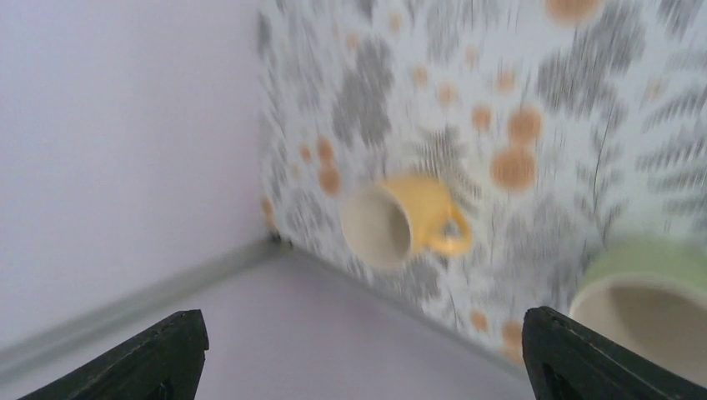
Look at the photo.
Query: If I rotate the picture 90 degrees clockwise, is the gripper below or above the light green cup?
Result: above
Query: To crop this photo so the yellow mug stays in but the light green cup is cut off, which side should I trim from, right or left?
Result: right
